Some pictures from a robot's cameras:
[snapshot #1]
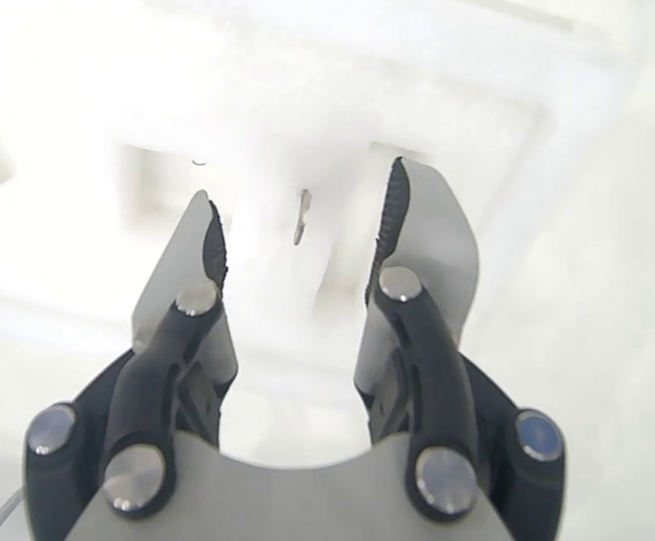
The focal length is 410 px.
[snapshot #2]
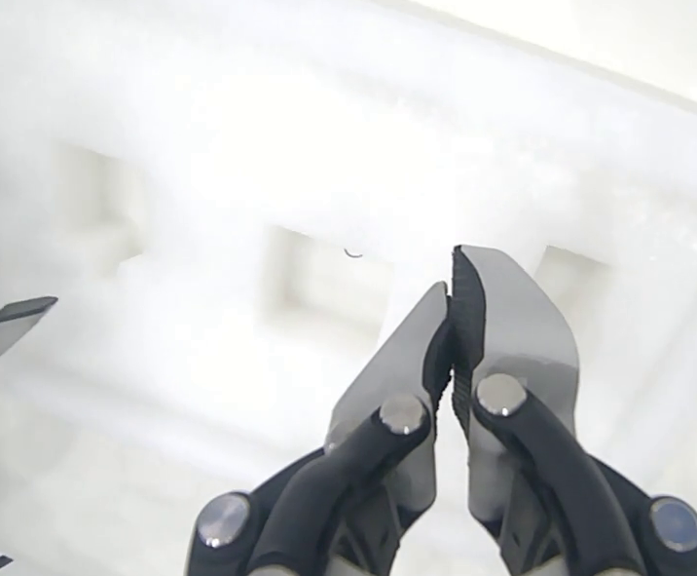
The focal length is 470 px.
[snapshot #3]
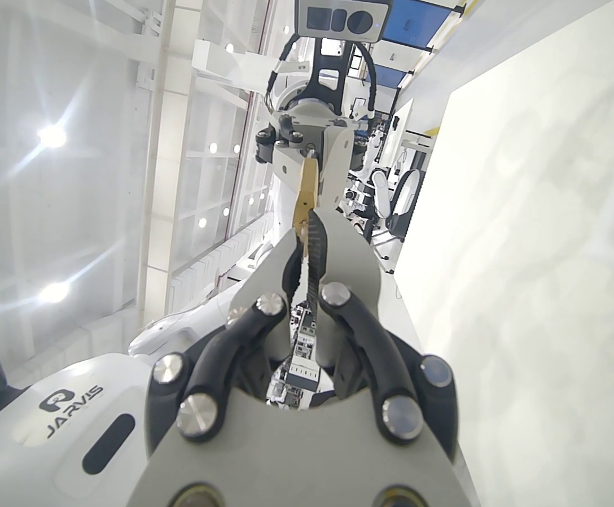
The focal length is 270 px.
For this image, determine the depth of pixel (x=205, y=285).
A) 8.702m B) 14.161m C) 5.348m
C) 5.348m
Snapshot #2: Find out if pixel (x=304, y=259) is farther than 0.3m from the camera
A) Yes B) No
B) No
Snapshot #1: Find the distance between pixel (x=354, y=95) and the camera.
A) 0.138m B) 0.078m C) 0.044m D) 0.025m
A) 0.138m
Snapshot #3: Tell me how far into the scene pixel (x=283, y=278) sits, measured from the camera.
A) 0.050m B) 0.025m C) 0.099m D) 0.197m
C) 0.099m
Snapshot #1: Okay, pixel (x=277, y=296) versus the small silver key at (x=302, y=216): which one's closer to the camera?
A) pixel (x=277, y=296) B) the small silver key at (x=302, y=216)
B) the small silver key at (x=302, y=216)
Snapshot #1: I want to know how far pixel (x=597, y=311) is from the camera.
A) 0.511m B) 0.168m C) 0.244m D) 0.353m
C) 0.244m
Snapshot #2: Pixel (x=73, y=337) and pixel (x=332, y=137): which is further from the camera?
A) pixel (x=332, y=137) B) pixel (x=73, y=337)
B) pixel (x=73, y=337)
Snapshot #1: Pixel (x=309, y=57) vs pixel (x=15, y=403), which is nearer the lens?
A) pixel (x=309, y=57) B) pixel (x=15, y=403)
A) pixel (x=309, y=57)
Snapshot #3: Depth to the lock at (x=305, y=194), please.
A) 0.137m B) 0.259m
A) 0.137m
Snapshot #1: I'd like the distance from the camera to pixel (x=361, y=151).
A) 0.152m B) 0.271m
A) 0.152m
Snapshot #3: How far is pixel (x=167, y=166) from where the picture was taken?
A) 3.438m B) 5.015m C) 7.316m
A) 3.438m
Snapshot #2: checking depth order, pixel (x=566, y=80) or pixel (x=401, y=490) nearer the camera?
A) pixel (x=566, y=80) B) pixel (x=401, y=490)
B) pixel (x=401, y=490)
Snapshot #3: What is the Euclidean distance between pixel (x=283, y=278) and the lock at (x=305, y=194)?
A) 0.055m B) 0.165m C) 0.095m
A) 0.055m
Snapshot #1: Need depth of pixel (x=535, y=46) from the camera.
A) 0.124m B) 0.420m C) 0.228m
A) 0.124m
